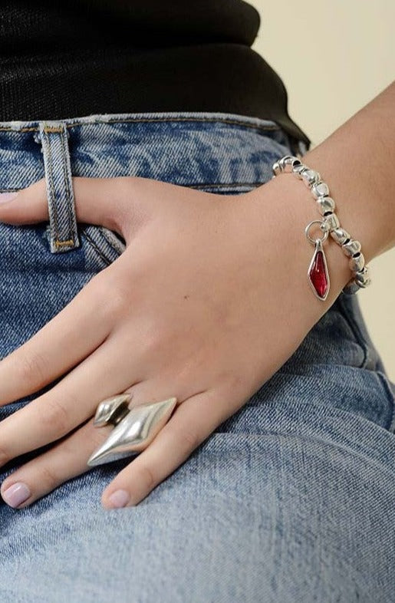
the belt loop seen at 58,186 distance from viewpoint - 437 mm.
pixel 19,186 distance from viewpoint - 439 mm.
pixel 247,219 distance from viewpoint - 448 mm.
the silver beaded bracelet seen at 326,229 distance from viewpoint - 452 mm.
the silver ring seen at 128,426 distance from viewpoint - 419 mm.
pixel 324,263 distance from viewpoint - 451 mm.
